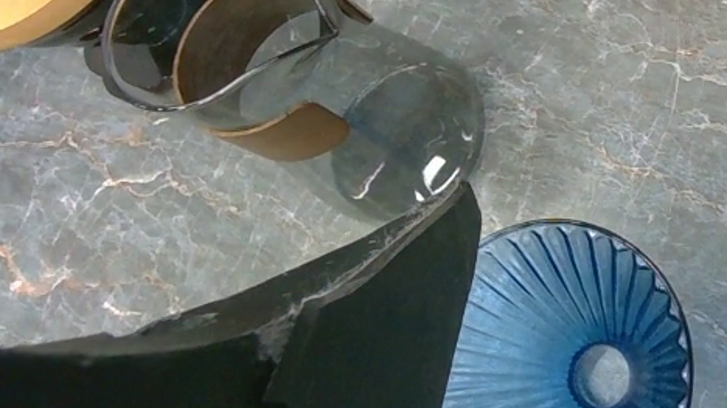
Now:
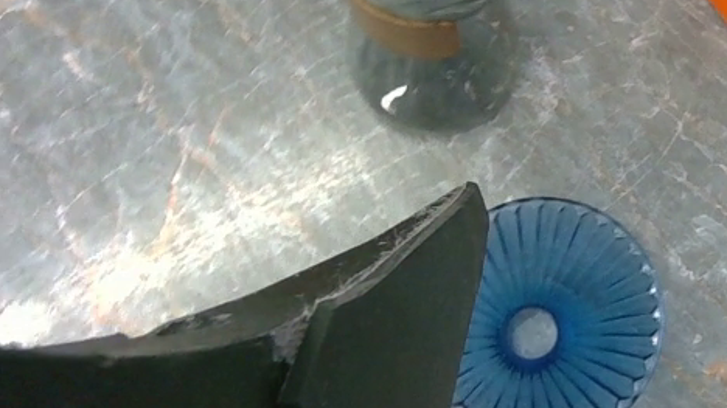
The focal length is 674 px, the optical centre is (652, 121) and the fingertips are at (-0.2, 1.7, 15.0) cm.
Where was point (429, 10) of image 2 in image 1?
[275, 103]
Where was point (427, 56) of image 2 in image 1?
[326, 146]
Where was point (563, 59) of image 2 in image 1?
[524, 67]
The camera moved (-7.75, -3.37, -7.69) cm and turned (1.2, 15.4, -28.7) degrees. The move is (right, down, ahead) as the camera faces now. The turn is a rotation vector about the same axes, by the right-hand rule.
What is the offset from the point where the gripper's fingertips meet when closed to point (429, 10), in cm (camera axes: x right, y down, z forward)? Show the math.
Same point in image 1: (275, 103)
Lens distortion: small
Without the rotation = (275, 103) rotated by (-1.2, -15.4, 28.7) degrees = (67, -153)
Parallax in x = 67 - 429 = -362 px
Pixels from centre = 67 - 652 = -585 px
Depth = (focal length × move right - pixels from centre × move ahead) / parallax = (674 × (-7.75) - (-585) × (-7.69)) / (-362) = (-5223.5 - 4498.65) / (-362) = -9722.15 / (-362) = 26.9 cm
Right of the camera = (x - centre x) × depth / focal length = (429 - 652) × 26.9 / 674 = -8.9 cm
Down from the camera = (y - centre y) × depth / focal length = (10 - 121) × 26.9 / 674 = -4.4 cm
Offset = (right, down, depth) - fingertips = (-8.9, -4.4, 26.9) - (-0.2, 1.7, 15.0) = (-8.7, -6.1, 11.9) cm
If I closed now, would that point be between the fingertips? no
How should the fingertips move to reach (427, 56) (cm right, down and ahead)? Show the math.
Same point in image 1: (326, 146)
Lens distortion: small
Without the rotation = (326, 146) rotated by (-1.2, -15.4, 28.7) degrees = (103, -74)
Parallax in x = 103 - 427 = -324 px
Pixels from centre = 103 - 652 = -549 px
Depth = (focal length × move right - pixels from centre × move ahead) / parallax = (674 × (-7.75) - (-549) × (-7.69)) / (-324) = (-5223.5 - 4221.81) / (-324) = -9445.31 / (-324) = 29.2 cm
Right of the camera = (x - centre x) × depth / focal length = (427 - 652) × 29.2 / 674 = -9.7 cm
Down from the camera = (y - centre y) × depth / focal length = (56 - 121) × 29.2 / 674 = -2.8 cm
Offset = (right, down, depth) - fingertips = (-9.7, -2.8, 29.2) - (-0.2, 1.7, 15.0) = (-9.5, -4.5, 14.2) cm
If I closed now, would that point be between the fingertips? no
